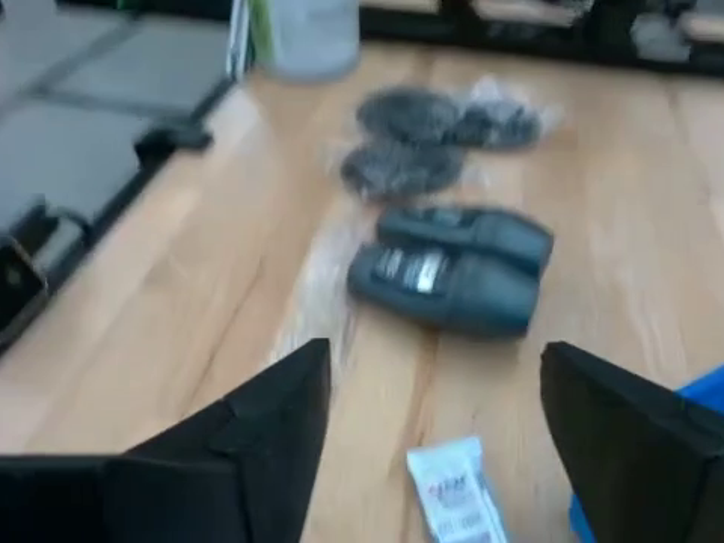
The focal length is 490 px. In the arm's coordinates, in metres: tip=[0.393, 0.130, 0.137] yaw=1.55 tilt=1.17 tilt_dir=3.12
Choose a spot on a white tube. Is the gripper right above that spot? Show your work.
White tube: at (451, 486)
Going straight down, the gripper lands: below the image
Error right in the image ≈ 0.019 m
Error up in the image ≈ 0.025 m
Image right, in the arm's axes = (cos(yaw), sin(yaw)) = (cos(1.55), sin(1.55)) = (0.021, 1.000)
Image up, in the arm's axes = (-sin(yaw), cos(yaw)) = (-1.000, 0.021)
Move = error right * image right + error up * image up = 0.019 * (0.021, 1.000) + 0.025 * (-1.000, 0.021) = (-0.025, 0.020) m
Goal = tip + move = (0.393, 0.130) + (-0.025, 0.020) = (0.368, 0.150) m
Length of the move = sqrt((-0.025)^2 + 0.020^2) = 0.032 m
Lined up (within 0.02 m)? 0.032 >= 0.02, so no
